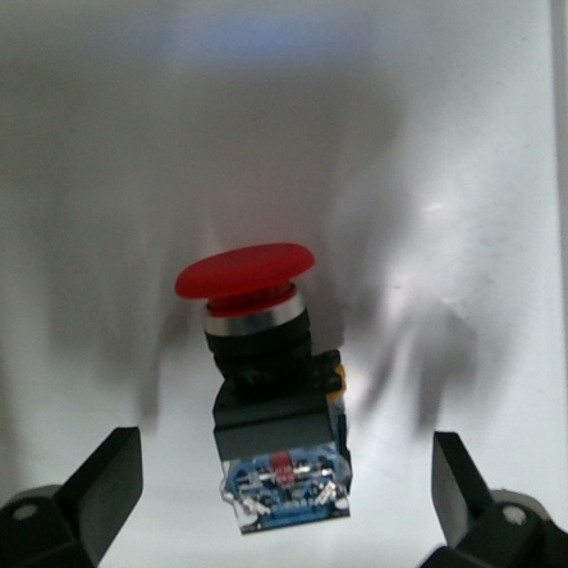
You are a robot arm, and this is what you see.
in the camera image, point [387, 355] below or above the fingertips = above
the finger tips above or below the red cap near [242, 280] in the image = below
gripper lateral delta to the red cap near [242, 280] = 12 mm to the left
